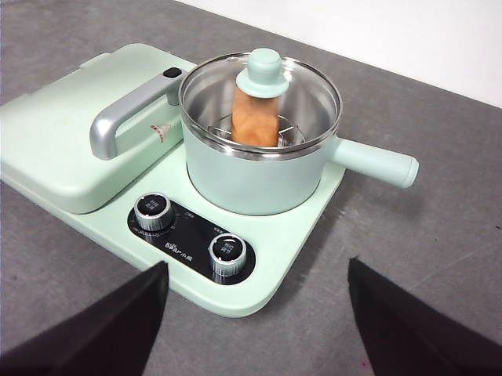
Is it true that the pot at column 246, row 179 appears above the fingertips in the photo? yes
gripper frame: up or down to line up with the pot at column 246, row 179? down
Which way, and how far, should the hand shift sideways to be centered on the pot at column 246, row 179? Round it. 1 centimetre left
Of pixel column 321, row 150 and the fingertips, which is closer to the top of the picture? pixel column 321, row 150
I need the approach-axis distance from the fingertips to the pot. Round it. 19 centimetres
